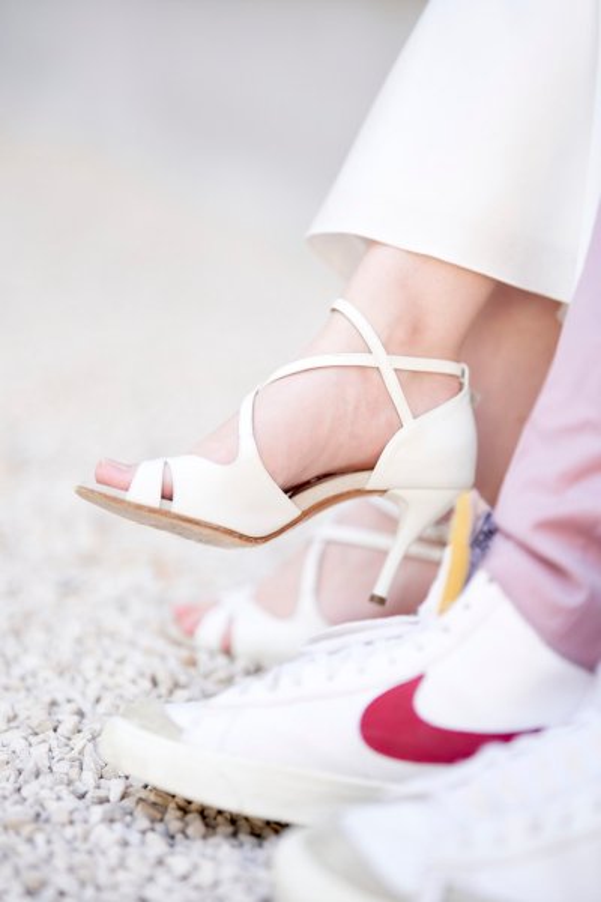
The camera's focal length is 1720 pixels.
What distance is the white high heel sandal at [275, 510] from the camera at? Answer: roughly 1.034 metres
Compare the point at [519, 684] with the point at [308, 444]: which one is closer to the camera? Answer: the point at [519, 684]
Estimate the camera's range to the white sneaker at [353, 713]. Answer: roughly 0.875 metres
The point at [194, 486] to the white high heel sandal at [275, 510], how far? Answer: roughly 0.058 metres
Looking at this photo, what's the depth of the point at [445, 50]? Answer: roughly 1.044 metres
